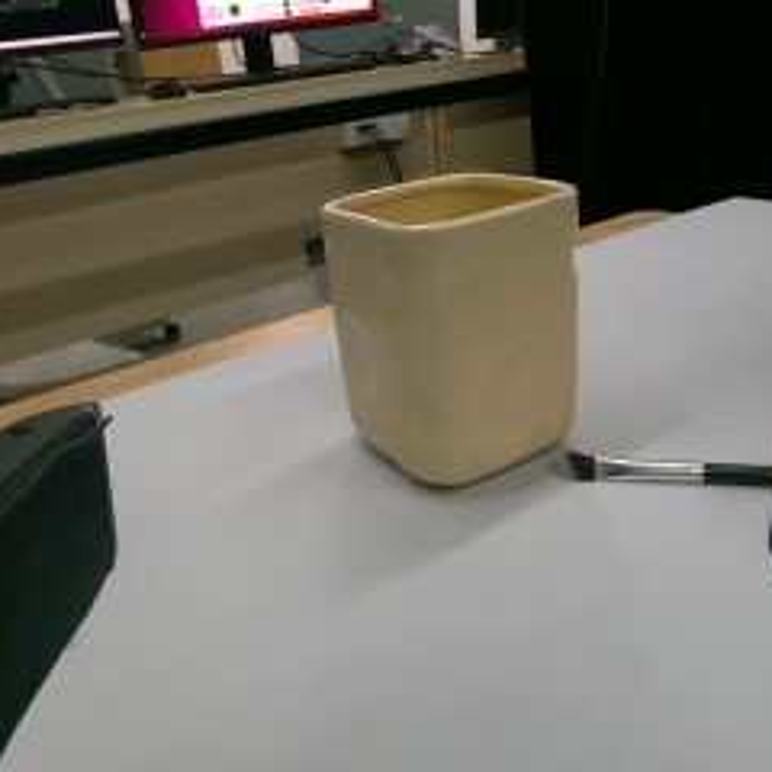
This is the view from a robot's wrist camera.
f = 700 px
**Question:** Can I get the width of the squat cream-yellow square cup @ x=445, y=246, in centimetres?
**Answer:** 9.6 cm or so.

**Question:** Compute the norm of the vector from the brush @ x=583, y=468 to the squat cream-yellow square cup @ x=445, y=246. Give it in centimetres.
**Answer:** I'd say 11.1 cm.

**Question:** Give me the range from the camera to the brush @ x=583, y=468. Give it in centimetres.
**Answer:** I'd estimate 28.1 cm.

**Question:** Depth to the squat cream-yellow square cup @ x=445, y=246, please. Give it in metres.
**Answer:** Its depth is about 0.235 m.

